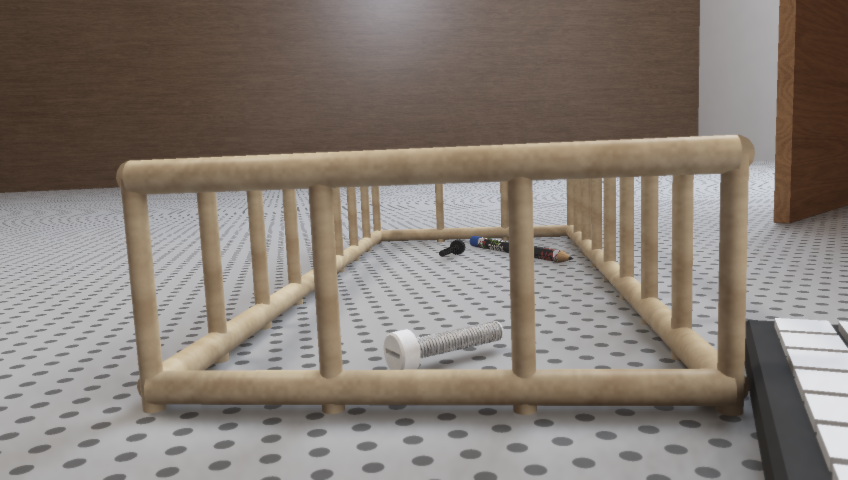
estimated depth of the bolt seen at (413,348) ... 23 centimetres.
pixel (634,339) range from camera ... 26 centimetres.
front-most of pixel (823,345), the pencil seen at (504,248) ... Pixel (823,345).
